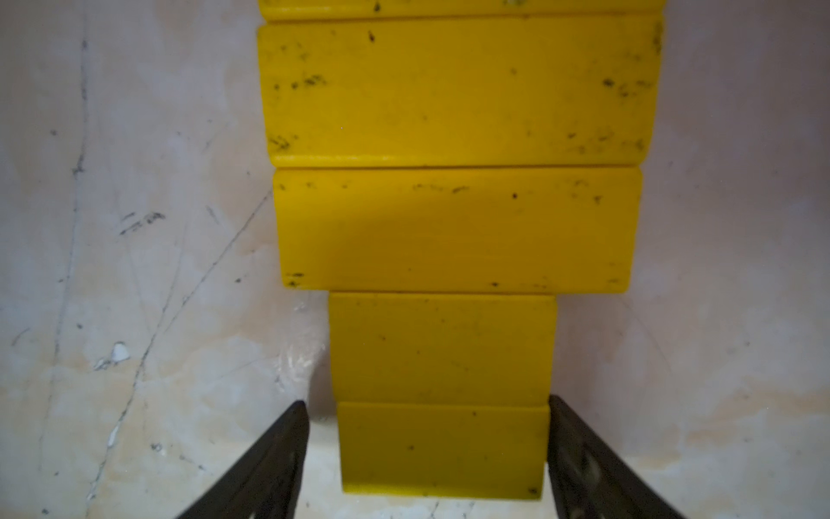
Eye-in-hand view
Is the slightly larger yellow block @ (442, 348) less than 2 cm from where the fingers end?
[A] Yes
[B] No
[B]
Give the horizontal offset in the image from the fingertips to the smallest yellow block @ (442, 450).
right by 0.7 cm
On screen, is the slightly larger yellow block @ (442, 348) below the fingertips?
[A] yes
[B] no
[B]
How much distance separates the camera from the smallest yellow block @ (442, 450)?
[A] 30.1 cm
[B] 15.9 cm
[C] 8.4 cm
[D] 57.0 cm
[C]
